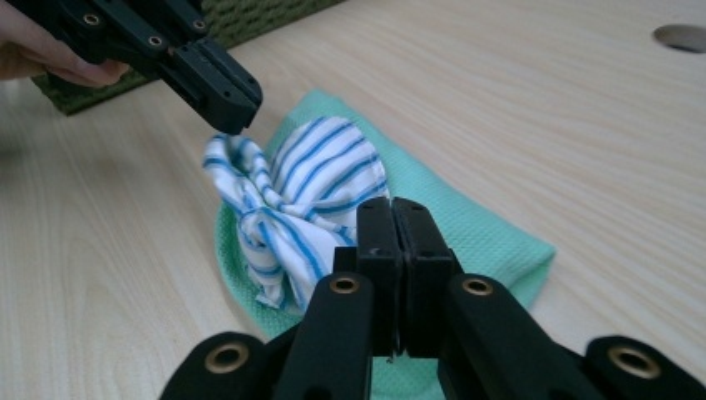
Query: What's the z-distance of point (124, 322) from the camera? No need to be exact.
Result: 7in, roughly.
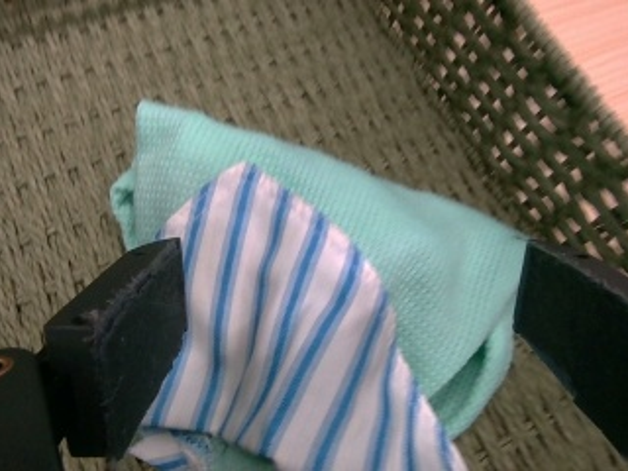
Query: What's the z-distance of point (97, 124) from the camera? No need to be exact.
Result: 8in, roughly.
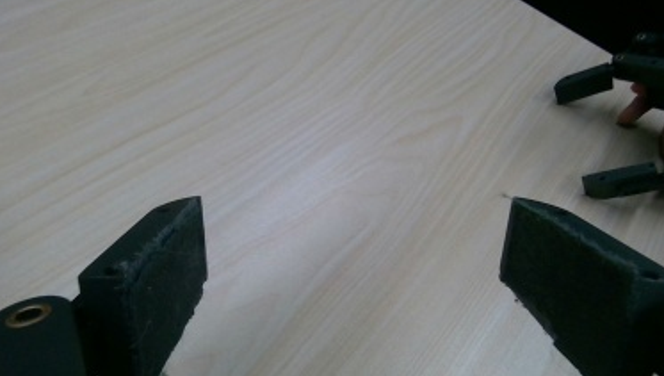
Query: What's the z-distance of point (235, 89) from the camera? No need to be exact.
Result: 11in, roughly.
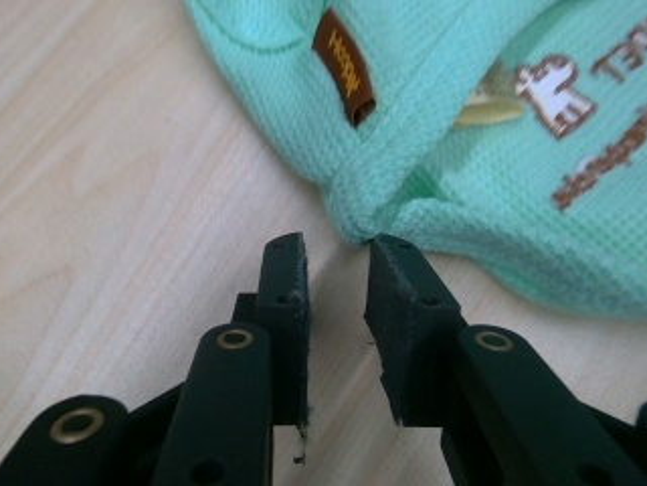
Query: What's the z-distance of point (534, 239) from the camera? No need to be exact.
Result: 4in, roughly.
